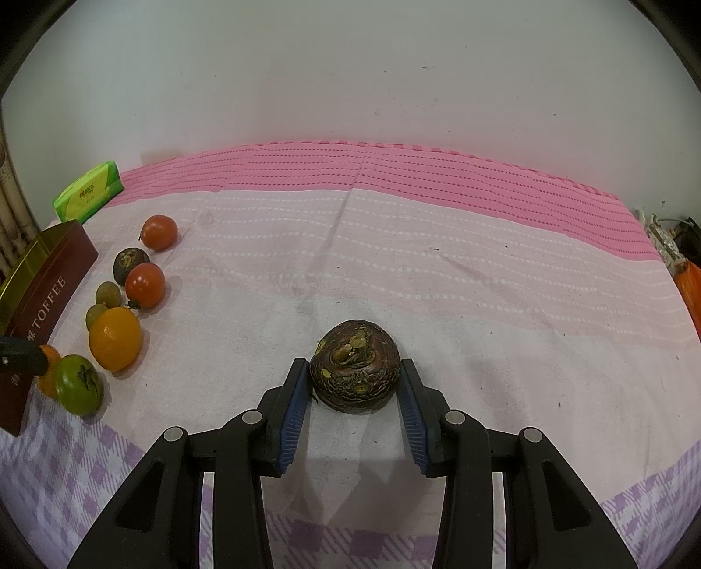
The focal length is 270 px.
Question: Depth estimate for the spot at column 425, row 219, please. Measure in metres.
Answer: The spot at column 425, row 219 lies at roughly 0.21 m from the camera.

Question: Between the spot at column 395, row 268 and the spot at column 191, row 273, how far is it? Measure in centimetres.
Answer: The spot at column 191, row 273 and the spot at column 395, row 268 are 15 cm apart.

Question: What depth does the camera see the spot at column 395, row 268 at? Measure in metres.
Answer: From the lens, the spot at column 395, row 268 is about 0.17 m away.

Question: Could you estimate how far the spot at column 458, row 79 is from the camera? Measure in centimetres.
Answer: The distance between the lens and the spot at column 458, row 79 is 24 cm.

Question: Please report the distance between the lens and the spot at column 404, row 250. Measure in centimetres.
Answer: Looking through the camera, the spot at column 404, row 250 is about 18 cm away.

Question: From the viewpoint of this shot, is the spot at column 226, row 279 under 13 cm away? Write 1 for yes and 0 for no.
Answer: 0

